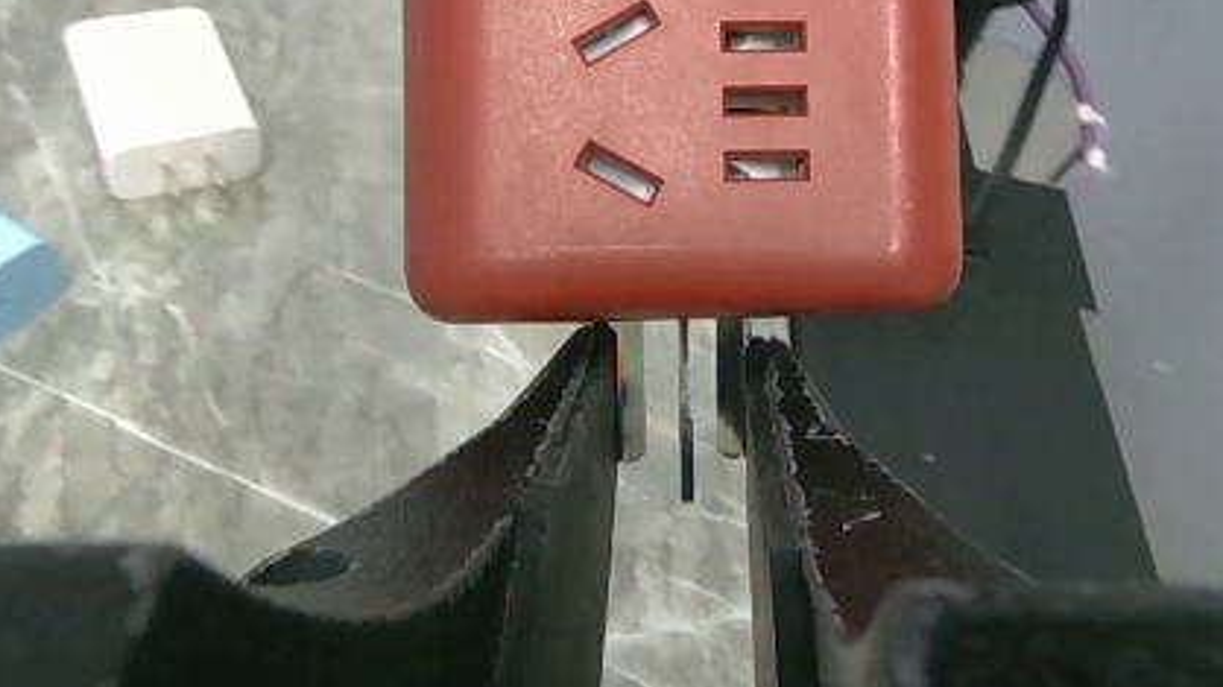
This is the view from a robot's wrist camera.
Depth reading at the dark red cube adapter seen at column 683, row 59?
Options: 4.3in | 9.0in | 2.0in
4.3in

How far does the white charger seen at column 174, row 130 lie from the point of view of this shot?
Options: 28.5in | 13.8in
13.8in

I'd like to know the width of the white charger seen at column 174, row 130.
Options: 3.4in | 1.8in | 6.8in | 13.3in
1.8in

